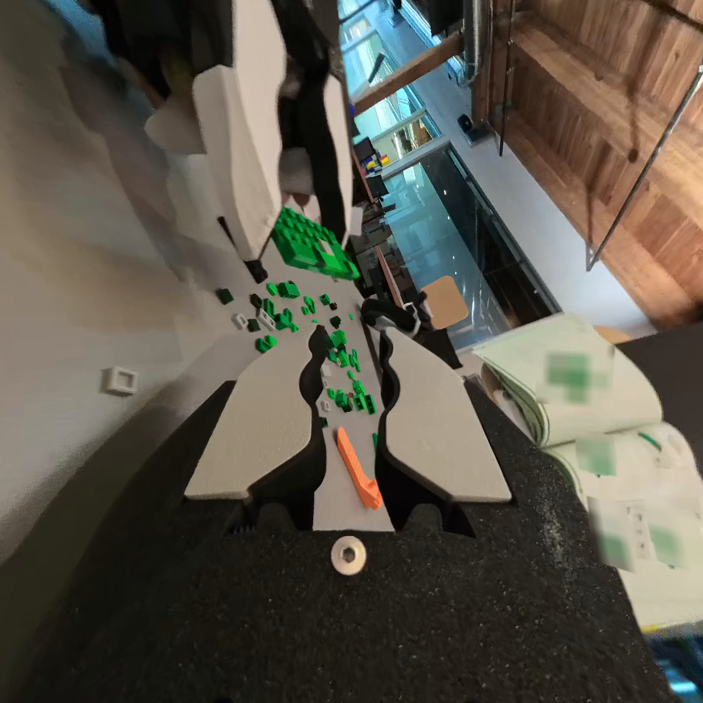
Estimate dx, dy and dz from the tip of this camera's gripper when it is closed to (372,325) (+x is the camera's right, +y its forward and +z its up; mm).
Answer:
(37, 389, 37)

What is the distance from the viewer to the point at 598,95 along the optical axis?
2.919 metres

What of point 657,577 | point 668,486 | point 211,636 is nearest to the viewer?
point 211,636

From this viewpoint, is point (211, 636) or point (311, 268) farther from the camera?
point (311, 268)

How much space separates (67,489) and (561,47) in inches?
207.00

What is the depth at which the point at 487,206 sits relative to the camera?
456.6 centimetres

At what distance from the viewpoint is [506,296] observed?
4068 mm

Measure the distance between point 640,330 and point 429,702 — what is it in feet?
14.801

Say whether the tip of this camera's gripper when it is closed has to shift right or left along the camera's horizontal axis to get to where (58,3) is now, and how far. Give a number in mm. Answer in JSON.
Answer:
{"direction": "left", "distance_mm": 134}

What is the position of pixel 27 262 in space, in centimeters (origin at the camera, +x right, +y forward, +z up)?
(-9.4, 8.6, 2.6)

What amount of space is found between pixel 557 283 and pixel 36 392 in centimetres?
463.5

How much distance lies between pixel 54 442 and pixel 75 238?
0.227ft

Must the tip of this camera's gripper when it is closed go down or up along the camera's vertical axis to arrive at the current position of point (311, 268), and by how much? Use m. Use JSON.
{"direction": "up", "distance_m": 0.026}

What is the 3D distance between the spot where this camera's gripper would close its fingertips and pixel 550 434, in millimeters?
351

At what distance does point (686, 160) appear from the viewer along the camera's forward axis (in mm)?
2410

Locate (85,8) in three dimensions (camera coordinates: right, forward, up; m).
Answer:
(-0.123, 0.136, 0.158)

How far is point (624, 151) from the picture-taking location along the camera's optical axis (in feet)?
8.997

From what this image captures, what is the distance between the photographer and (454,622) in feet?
0.139

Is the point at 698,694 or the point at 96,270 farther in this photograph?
the point at 698,694

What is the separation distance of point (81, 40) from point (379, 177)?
406.1 centimetres

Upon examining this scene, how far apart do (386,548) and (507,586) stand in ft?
0.062

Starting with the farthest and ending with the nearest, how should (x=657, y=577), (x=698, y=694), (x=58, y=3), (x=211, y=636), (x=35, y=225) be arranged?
(x=698, y=694) → (x=657, y=577) → (x=58, y=3) → (x=35, y=225) → (x=211, y=636)

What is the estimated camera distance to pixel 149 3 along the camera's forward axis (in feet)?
0.303

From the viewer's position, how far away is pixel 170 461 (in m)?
0.068

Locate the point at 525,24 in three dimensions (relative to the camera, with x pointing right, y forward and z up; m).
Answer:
(2.123, 3.590, 3.977)

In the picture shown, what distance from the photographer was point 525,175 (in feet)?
14.299

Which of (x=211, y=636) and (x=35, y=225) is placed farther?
(x=35, y=225)
